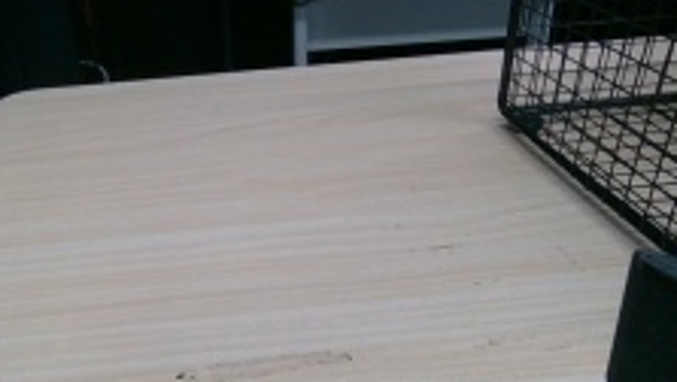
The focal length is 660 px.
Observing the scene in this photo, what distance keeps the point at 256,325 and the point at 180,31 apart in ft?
5.608

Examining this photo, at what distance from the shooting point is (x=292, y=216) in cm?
30.6

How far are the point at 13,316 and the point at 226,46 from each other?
1.715 metres

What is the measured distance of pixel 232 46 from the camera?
75.14 inches

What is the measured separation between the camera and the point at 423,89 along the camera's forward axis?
0.458m

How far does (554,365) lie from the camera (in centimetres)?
22.3

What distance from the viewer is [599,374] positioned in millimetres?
220

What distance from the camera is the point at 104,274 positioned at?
26.3cm

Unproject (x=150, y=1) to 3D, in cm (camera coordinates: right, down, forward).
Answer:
(-51.0, -51.4, 175.6)

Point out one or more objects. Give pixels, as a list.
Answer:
- basket (657,46)

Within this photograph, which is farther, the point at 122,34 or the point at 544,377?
the point at 122,34

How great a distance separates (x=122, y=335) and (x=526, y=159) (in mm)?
229

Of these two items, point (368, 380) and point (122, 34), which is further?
point (122, 34)

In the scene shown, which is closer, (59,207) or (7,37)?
(59,207)

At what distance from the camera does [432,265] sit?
273mm

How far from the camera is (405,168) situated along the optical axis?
0.351 m

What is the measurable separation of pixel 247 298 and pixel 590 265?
136 mm

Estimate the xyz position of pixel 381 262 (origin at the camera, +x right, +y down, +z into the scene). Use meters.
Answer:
(0.017, 0.029, 0.275)
